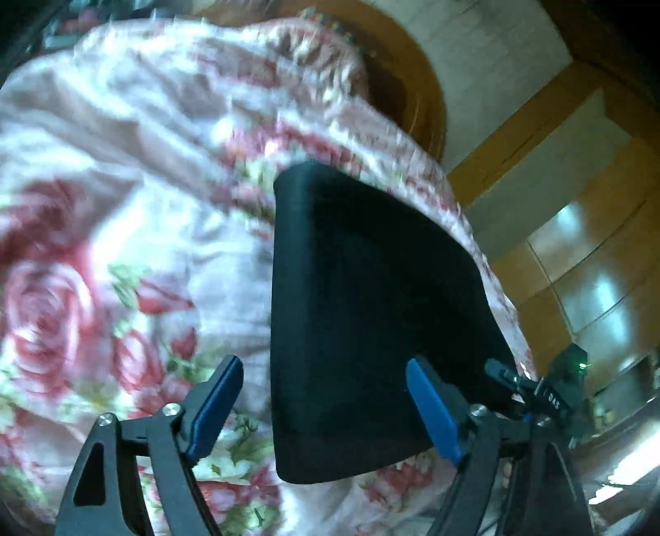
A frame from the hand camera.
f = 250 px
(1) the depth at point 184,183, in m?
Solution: Somewhere near 0.170 m.
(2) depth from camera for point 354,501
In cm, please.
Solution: Roughly 14.0 cm from the viewpoint.
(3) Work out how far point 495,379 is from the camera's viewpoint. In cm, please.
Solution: Around 21.2 cm.
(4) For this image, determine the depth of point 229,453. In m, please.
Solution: Looks like 0.110 m.
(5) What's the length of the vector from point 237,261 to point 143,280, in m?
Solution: Roughly 0.064 m in a straight line.
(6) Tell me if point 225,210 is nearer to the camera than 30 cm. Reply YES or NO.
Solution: YES
